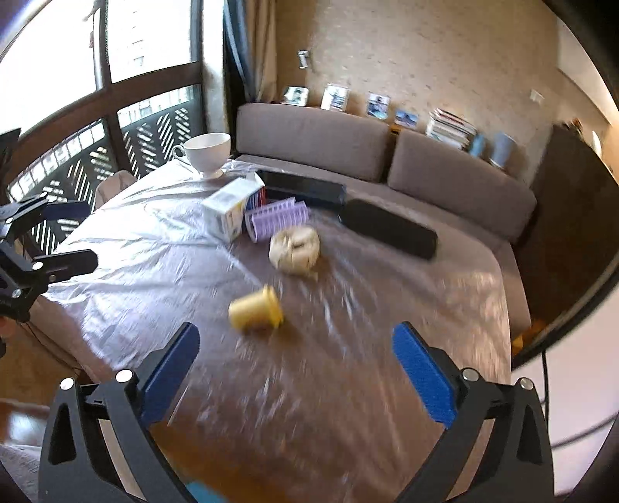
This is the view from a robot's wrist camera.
How much more depth does pixel (438,169) have than pixel (179,322), in centimeters? Round it.
=> 82 centimetres
How much more depth does pixel (430,130) have than pixel (171,303), in centimeters? Round it.
=> 84 centimetres
How much more depth does pixel (326,68) have than pixel (313,346), in centimeters? Round it.
=> 92 centimetres
